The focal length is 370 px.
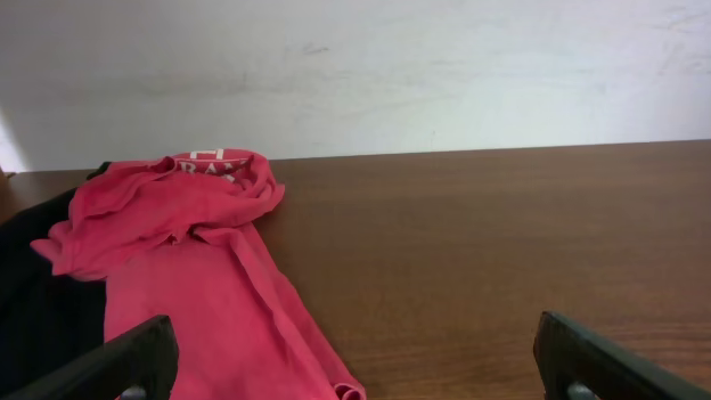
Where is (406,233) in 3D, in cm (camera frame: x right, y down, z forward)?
(5.8, 3.8, 42.4)

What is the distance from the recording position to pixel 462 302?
12.99 inches

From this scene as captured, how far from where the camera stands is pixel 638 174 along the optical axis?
1.740 feet

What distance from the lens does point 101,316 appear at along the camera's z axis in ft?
0.999

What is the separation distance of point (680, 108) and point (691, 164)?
116 millimetres

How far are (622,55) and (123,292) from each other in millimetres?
717

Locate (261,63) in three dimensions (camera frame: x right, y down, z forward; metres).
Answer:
(-0.140, -0.204, 0.554)

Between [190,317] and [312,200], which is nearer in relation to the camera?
[190,317]

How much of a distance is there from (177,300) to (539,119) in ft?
1.919

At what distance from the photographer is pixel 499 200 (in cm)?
48.1

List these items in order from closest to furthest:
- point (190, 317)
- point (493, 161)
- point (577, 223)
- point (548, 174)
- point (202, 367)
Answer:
point (202, 367) < point (190, 317) < point (577, 223) < point (548, 174) < point (493, 161)

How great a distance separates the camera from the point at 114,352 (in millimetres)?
73

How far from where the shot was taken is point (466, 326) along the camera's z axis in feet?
1.002

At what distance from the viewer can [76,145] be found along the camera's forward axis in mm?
611

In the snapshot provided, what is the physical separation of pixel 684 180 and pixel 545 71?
0.247 metres

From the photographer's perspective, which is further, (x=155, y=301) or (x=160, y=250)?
(x=160, y=250)

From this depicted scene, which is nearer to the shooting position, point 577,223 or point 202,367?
point 202,367

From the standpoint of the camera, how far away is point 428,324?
0.309 m

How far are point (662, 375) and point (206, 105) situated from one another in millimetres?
621

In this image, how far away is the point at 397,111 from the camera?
594 mm

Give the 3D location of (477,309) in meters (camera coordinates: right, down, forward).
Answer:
(0.107, 0.096, 0.321)

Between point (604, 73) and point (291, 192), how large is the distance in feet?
1.700

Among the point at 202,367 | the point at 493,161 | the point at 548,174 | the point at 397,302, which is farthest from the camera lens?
the point at 493,161
